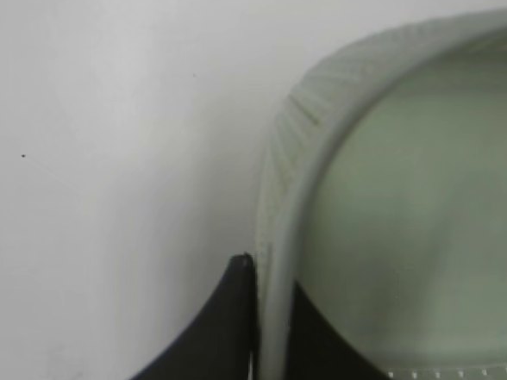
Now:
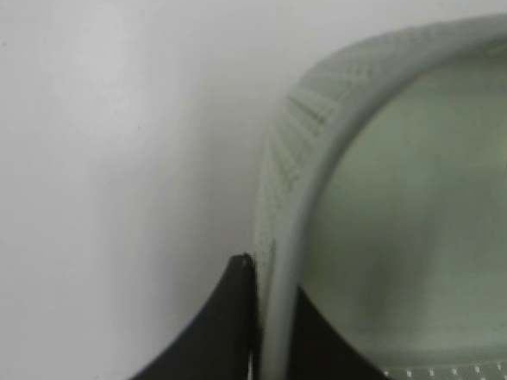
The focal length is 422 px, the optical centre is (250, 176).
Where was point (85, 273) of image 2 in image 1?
[137, 211]
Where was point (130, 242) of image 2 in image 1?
[183, 183]
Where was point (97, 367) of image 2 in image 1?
[138, 310]
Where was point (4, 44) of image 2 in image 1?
out of view
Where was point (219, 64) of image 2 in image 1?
[286, 9]
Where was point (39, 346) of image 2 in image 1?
[83, 283]
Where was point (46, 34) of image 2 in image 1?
out of view
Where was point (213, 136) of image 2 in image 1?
[273, 81]
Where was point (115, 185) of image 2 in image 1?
[174, 123]
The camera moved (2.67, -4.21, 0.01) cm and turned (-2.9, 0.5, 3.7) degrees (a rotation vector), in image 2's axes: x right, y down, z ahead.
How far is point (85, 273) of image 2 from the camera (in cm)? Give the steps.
Same point in image 1: (137, 211)
Lens distortion: small
Without the rotation = (137, 211) rotated by (2.9, -0.5, -3.7) degrees = (135, 197)
Shift in y = 197 - 273 = -76 px
Pixels from centre = 197 - 176 = 21 px
Depth = (focal length * move down - pixels from centre * move ahead) / shift = (422 * (-4.21) - 21 * 0.01) / (-76) = (-1776.62 - 0.21) / (-76) = -1776.83 / (-76) = 23.4 cm
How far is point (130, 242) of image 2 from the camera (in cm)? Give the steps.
Same point in image 1: (183, 183)
Lens distortion: small
Without the rotation = (183, 183) rotated by (2.9, -0.5, -3.7) degrees = (179, 166)
Shift in y = 166 - 242 = -76 px
Pixels from centre = 166 - 176 = -10 px
Depth = (focal length * move down - pixels from centre * move ahead) / shift = (422 * (-4.21) - (-10) * 0.01) / (-76) = (-1776.62 - (-0.1)) / (-76) = -1776.52 / (-76) = 23.4 cm
